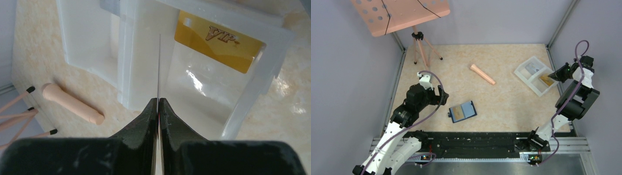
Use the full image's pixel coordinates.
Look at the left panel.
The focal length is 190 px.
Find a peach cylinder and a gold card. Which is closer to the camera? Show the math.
Peach cylinder: pixel (72, 104), depth ≈ 47.3 cm
Gold card: pixel (216, 43), depth ≈ 18.9 cm
Comparison: 18.9 < 47.3
Answer: gold card
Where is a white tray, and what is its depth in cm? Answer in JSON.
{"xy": [126, 34], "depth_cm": 17.3}
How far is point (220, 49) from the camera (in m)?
0.19
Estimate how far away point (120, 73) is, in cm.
20.4
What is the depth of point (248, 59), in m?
0.18
